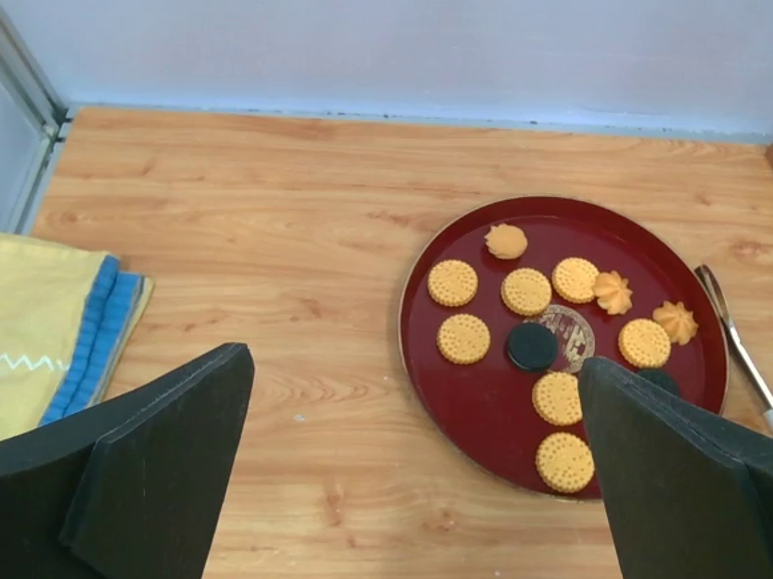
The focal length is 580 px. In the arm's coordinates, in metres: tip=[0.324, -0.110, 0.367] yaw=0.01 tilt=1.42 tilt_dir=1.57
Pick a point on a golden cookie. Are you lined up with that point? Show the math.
Golden cookie: pixel (564, 459)
Going straight down, the gripper lands at: (388, 547)
Offset right in the image ≈ 0.143 m
Offset up in the image ≈ 0.070 m
Image right, in the arm's axes = (cos(yaw), sin(yaw)) = (cos(0.01), sin(0.01)) = (1.000, 0.010)
Image up, in the arm's axes = (-sin(yaw), cos(yaw)) = (-0.010, 1.000)
Move = offset right × image right + offset up × image up = 0.143 × (1.000, 0.010) + 0.070 × (-0.010, 1.000) = (0.142, 0.071) m
Target = tip + move = (0.324, -0.110) + (0.142, 0.071) = (0.466, -0.039) m
Length of the move = √(0.142² + 0.071²) = 0.159 m
Lined up (within 0.02 m)? 0.159 ≥ 0.02, so no
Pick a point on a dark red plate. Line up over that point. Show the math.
Dark red plate: pixel (474, 394)
Going straight down, the gripper lands at: (388, 547)
Offset right in the image ≈ 0.070 m
Offset up in the image ≈ 0.126 m
Image right, in the arm's axes = (cos(yaw), sin(yaw)) = (cos(0.01), sin(0.01)) = (1.000, 0.010)
Image up, in the arm's axes = (-sin(yaw), cos(yaw)) = (-0.010, 1.000)
Move = offset right × image right + offset up × image up = 0.070 × (1.000, 0.010) + 0.126 × (-0.010, 1.000) = (0.069, 0.127) m
Target = tip + move = (0.324, -0.110) + (0.069, 0.127) = (0.393, 0.017) m
Length of the move = √(0.069² + 0.127²) = 0.145 m
Lined up already (within 0.02 m)? 0.145 ≥ 0.02, so no
